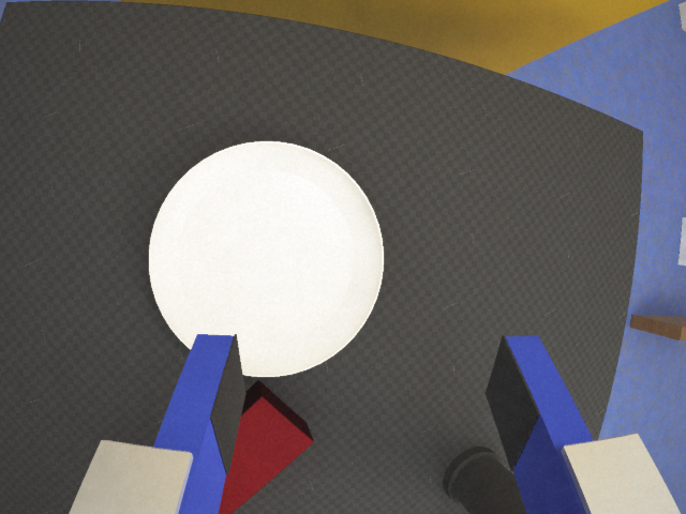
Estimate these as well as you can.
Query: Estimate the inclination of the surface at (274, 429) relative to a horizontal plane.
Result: 0°
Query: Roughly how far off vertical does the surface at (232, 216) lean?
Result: 90°
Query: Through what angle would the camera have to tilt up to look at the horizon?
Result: 75°
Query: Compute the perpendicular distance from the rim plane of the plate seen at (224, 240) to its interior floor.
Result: 25mm
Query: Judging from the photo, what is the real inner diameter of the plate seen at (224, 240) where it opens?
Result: 240mm
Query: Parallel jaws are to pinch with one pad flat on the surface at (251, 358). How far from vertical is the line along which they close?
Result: 33°
